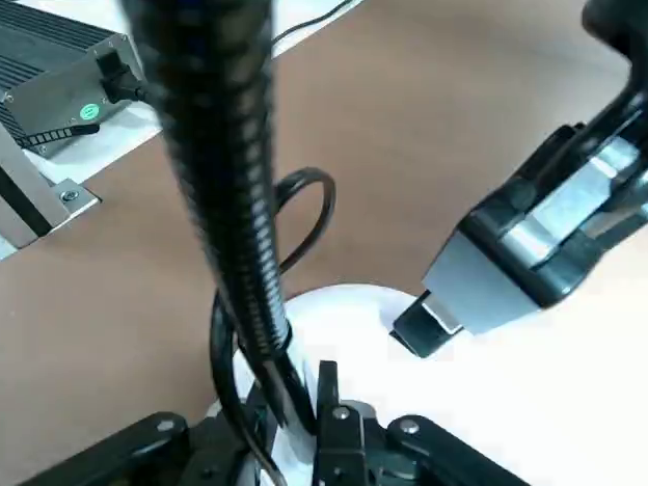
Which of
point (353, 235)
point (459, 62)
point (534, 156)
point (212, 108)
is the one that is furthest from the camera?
point (459, 62)

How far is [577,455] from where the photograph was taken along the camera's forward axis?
0.613ft

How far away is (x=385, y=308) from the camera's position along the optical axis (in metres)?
0.229

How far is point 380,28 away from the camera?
1.588 ft

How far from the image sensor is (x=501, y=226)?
0.116m

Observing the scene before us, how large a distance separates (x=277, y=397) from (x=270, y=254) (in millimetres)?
57

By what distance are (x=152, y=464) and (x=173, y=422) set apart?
11 millimetres

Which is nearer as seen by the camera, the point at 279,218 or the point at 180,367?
the point at 180,367

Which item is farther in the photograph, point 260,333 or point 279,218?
point 279,218

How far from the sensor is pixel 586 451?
18.8 cm

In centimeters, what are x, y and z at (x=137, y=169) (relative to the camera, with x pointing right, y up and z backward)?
(-15.3, 6.0, -33.1)

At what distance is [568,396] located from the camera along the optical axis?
0.204 m

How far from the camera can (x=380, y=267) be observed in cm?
26.1

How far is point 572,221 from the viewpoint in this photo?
11.2cm

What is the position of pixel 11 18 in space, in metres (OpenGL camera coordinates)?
(-0.327, 0.236, -0.425)

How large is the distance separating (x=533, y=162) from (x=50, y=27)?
48.1 cm

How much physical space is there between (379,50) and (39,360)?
422mm

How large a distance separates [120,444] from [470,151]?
1.045 feet

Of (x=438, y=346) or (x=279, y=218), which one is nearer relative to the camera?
(x=438, y=346)

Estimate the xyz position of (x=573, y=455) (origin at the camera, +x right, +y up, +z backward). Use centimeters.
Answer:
(11.8, -10.0, -18.7)

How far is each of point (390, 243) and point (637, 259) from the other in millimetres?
158

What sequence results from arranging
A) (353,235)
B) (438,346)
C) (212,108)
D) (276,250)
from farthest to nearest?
1. (353,235)
2. (438,346)
3. (276,250)
4. (212,108)

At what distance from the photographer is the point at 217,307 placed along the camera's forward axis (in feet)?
0.278
